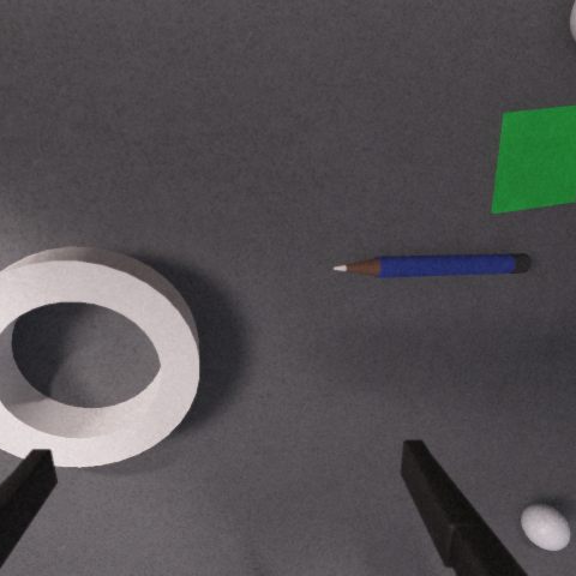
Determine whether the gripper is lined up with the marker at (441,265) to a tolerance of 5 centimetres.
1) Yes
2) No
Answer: 2) No
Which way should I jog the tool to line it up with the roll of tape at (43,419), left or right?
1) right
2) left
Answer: 2) left
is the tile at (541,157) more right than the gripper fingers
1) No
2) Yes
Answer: 2) Yes
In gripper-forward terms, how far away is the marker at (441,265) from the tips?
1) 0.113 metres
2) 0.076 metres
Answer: 1) 0.113 metres
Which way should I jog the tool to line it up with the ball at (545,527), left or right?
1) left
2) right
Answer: 2) right
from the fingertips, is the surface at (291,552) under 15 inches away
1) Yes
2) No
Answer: 1) Yes
